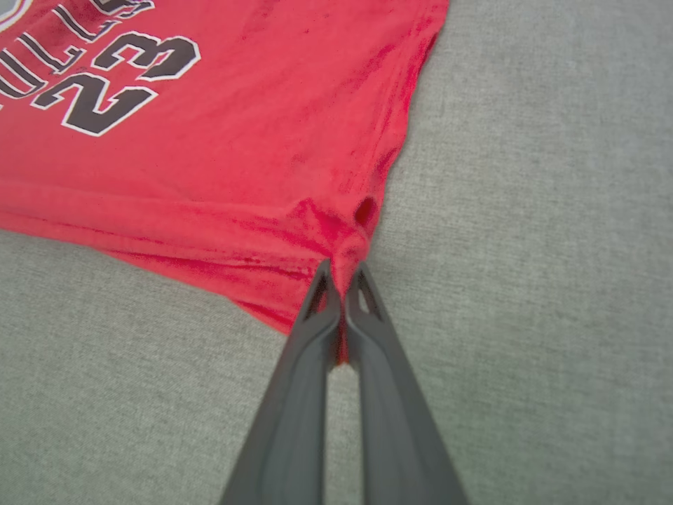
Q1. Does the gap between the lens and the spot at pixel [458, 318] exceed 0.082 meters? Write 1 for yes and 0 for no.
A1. 1

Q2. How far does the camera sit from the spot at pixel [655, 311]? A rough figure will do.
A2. about 0.13 meters

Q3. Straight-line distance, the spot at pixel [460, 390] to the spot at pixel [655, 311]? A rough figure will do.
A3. about 0.08 meters

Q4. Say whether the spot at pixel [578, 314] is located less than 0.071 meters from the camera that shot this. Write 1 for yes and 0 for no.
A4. 0

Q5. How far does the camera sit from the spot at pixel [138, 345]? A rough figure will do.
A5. about 0.15 meters

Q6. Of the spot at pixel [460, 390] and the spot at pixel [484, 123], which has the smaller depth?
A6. the spot at pixel [460, 390]

